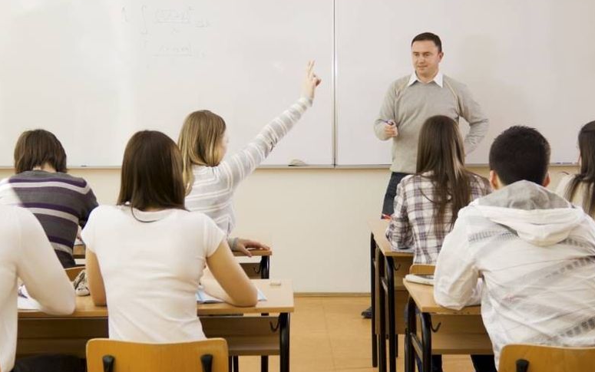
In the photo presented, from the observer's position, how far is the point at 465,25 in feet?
18.0

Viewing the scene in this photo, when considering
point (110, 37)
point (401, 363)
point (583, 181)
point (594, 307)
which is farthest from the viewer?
point (110, 37)

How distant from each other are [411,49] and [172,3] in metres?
1.74

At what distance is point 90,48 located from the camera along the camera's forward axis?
18.1 feet

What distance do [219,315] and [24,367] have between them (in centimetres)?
72

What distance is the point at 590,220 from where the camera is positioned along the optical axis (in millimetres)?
2229

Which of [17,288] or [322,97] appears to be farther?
[322,97]

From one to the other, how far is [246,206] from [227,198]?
230 centimetres

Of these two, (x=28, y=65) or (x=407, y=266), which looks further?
(x=28, y=65)

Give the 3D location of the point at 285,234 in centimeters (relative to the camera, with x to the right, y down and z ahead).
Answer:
(-9, 36, 574)

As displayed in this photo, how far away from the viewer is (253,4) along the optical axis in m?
5.48

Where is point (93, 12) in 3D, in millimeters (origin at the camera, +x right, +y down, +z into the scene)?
(-1464, -1244, 5481)

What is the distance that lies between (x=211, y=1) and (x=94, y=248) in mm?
3456

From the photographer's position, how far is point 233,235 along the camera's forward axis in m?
5.27

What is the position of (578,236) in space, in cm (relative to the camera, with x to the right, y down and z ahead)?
(79, 14, 215)

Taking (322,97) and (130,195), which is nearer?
(130,195)

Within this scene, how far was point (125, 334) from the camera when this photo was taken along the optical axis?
7.49ft

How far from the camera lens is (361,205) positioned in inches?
224

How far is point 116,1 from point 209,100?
97 centimetres

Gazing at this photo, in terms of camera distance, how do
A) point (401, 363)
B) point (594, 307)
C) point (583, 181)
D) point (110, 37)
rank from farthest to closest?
point (110, 37) > point (401, 363) > point (583, 181) > point (594, 307)

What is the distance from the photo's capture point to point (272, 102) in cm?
555

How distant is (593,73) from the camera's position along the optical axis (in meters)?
5.50

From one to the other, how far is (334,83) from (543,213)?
3534mm
